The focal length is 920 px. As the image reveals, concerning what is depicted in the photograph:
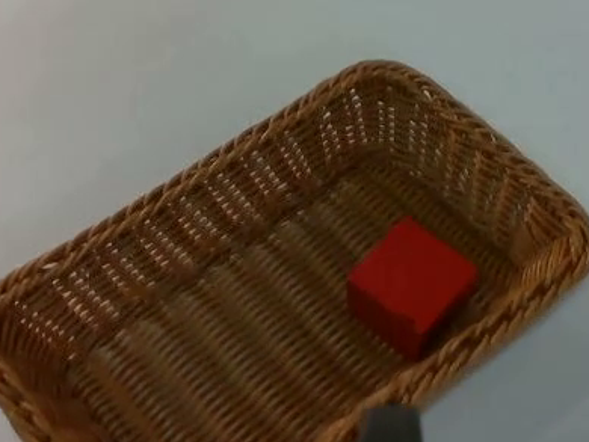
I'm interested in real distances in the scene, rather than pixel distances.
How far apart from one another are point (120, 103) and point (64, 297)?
0.186m

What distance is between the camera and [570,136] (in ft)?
1.972

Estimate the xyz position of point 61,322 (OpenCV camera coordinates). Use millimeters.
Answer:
(-126, 55, 513)

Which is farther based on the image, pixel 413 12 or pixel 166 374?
pixel 413 12

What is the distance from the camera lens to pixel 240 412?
0.494m

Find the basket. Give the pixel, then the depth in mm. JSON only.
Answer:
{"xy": [379, 70], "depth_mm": 557}

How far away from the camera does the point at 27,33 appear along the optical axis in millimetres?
695

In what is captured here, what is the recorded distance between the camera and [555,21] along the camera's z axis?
2.174ft

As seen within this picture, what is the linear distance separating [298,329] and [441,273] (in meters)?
0.094

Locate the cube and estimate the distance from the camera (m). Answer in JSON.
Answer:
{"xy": [411, 281], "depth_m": 0.471}

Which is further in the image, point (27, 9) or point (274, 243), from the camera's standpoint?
point (27, 9)

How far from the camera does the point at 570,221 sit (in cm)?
48.7

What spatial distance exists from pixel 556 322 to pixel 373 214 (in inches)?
4.95

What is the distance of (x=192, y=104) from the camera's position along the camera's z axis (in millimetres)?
642

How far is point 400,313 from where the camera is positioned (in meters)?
0.462

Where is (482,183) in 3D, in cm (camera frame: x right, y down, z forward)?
(11.0, -2.2, 53.3)

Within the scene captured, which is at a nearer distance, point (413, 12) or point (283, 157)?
point (283, 157)

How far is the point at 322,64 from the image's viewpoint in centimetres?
65.6

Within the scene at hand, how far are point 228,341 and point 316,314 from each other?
5.1cm
